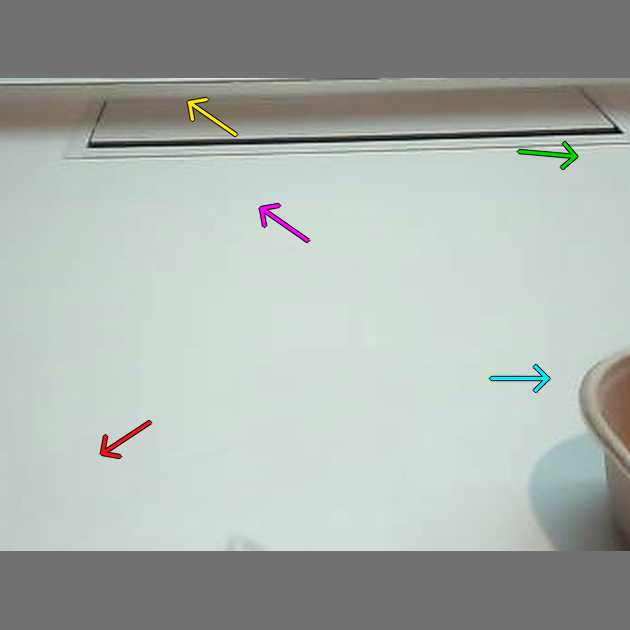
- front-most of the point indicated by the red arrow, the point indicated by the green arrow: The point indicated by the red arrow.
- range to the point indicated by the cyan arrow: 36.5 cm.
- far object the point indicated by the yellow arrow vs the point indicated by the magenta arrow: The point indicated by the yellow arrow.
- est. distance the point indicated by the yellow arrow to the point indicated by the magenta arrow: 19.7 cm.
